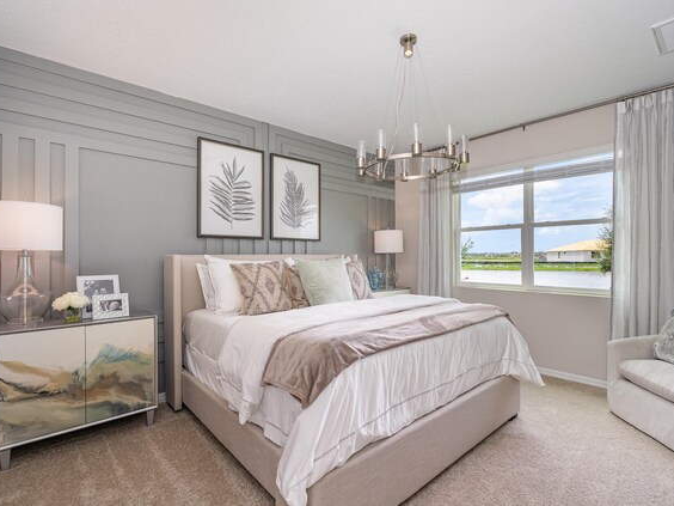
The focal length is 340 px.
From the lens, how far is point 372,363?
158cm

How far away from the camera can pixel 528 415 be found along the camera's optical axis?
8.73ft

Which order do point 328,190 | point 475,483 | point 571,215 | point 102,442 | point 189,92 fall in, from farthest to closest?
point 328,190 > point 571,215 > point 189,92 > point 102,442 > point 475,483

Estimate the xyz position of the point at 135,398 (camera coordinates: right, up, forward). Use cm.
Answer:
(-139, -100, 231)

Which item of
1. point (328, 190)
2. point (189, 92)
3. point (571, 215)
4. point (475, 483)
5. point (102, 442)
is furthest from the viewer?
point (328, 190)

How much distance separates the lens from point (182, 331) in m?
2.69

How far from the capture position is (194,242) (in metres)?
3.08

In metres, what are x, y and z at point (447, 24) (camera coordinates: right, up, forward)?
(0.68, 1.40, 2.12)

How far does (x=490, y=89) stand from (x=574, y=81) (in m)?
0.64

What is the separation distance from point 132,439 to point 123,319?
2.58 feet

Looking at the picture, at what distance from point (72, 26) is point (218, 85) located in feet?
3.21

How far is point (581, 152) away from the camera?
11.1ft

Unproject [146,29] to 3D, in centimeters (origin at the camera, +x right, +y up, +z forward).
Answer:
(-120, 140, 211)

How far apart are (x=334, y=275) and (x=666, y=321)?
269cm

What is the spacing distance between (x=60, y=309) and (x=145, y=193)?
1105 millimetres

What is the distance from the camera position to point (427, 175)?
2.49 metres

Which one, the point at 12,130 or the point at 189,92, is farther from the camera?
the point at 189,92

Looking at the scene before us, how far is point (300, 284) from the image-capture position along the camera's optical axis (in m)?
2.90

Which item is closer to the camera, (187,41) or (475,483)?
(475,483)

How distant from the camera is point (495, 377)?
94.3 inches

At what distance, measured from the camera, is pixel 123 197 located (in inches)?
105

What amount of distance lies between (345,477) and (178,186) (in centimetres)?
260

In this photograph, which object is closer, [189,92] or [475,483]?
[475,483]
